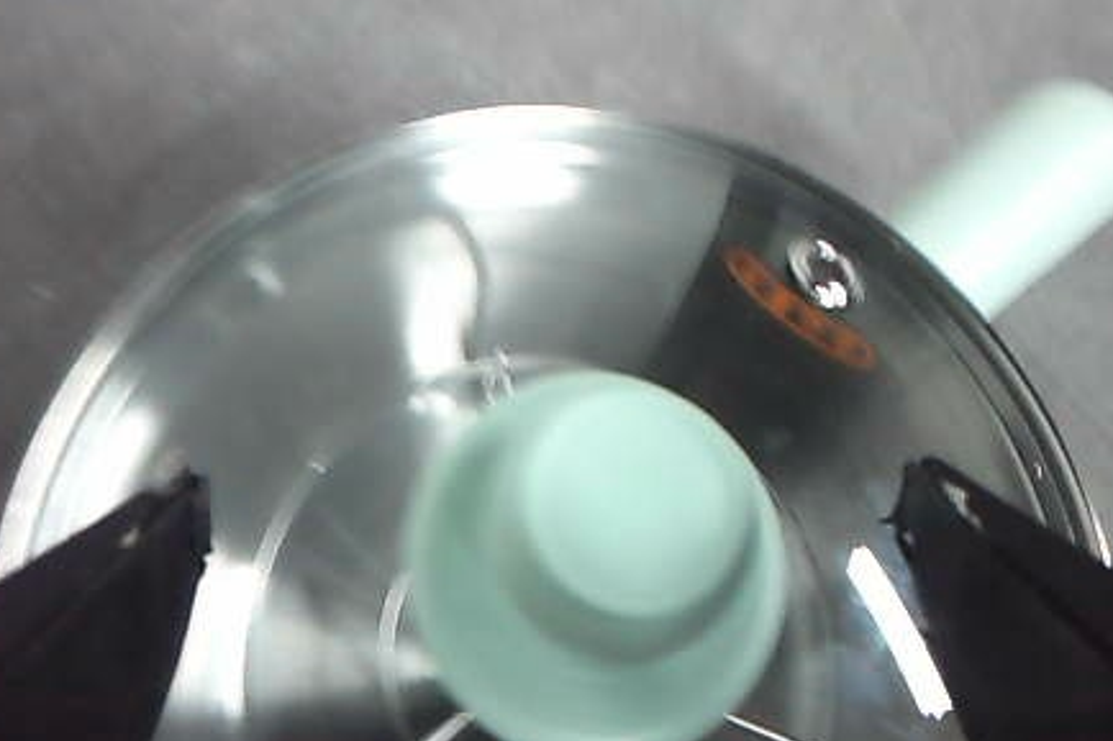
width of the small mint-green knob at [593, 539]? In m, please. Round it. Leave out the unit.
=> 0.05
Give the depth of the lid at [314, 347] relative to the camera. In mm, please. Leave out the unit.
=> 196
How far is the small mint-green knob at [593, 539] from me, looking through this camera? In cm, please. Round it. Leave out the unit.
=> 13
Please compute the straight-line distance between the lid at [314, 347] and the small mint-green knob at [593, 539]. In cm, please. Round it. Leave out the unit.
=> 8
